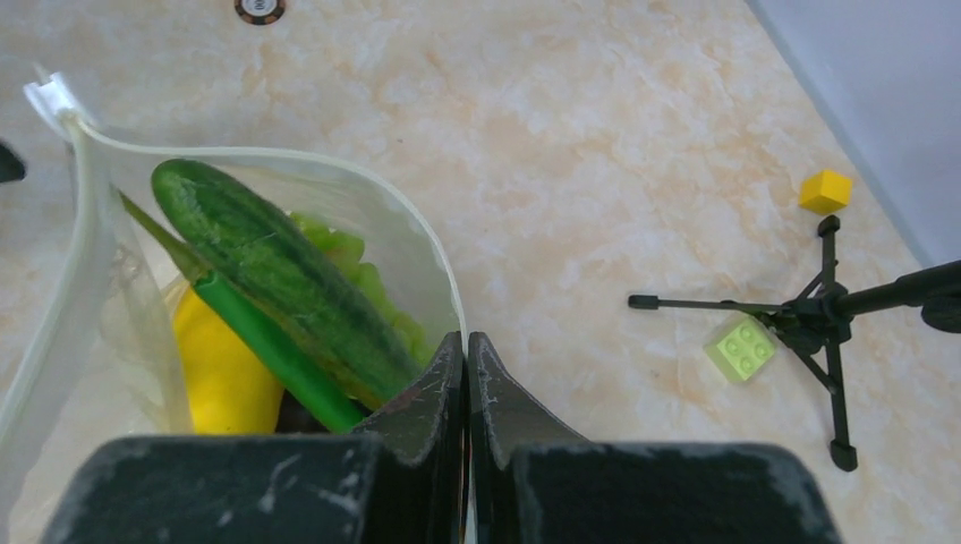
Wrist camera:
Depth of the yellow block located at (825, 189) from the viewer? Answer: Approximately 39.5 cm
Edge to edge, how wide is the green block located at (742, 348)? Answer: Approximately 4.4 cm
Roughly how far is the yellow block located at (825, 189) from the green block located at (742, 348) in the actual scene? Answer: Approximately 15.8 cm
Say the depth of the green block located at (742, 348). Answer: Approximately 35.5 cm
